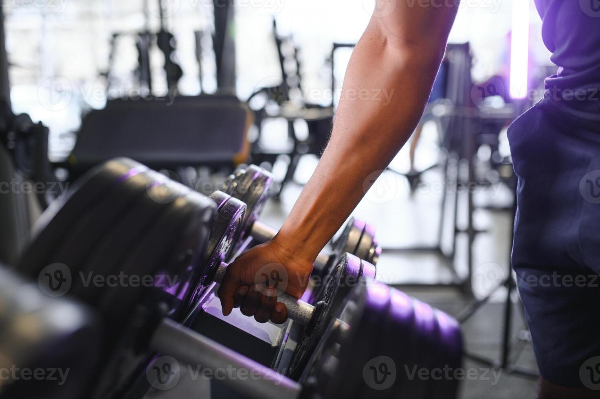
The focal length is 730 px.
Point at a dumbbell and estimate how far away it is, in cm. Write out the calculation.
Location: (184, 255)
Endpoints: (40, 225), (424, 393)
Span in the image = sqrt((424 - 40)**2 + (393 - 225)**2) = 419 px
Physical span ~ 40.5 cm
Distance from the camera = focal length * physical span / span in the image = 730 * 40.5 / 419 = 70.6 cm
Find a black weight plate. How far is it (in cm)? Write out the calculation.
Location: (151, 260)
Endpoints: (110, 316), (192, 202)
Span in the image = sqrt((192 - 110)**2 + (316 - 202)**2) = 140 px
Physical span ~ 13.0 cm
Distance from the camera = focal length * physical span / span in the image = 730 * 13.0 / 140 = 67.8 cm
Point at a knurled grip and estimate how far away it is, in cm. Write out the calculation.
Location: (284, 298)
Endpoints: (216, 269), (311, 316)
Span in the image = sqrt((311 - 216)**2 + (316 - 269)**2) = 106 px
Physical span ~ 12.7 cm
Distance from the camera = focal length * physical span / span in the image = 730 * 12.7 / 106 = 87.5 cm
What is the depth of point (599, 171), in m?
0.784
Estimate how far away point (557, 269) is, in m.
0.867
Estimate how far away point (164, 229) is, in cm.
68.6
